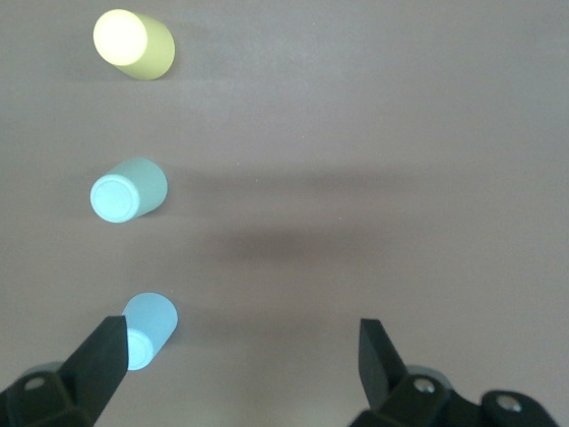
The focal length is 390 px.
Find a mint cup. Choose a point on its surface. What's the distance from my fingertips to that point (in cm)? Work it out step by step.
Where the fingertips would meet: at (247, 327), depth ≈ 16.4 cm
Mint cup: at (132, 190), depth ≈ 43.7 cm
Ahead = object depth - fingertip depth = 43.7 - 16.4 = 27.3 cm
Right of the fingertips ≈ -14.6 cm
Down from the fingertips ≈ -5.3 cm
Total distance = sqrt(ahead^2 + right^2 + down^2) = sqrt(27.3^2 + (-14.6)^2 + (-5.3)^2) = 31.4 cm
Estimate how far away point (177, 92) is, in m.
0.501
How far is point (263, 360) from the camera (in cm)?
57.1
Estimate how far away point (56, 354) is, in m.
0.569
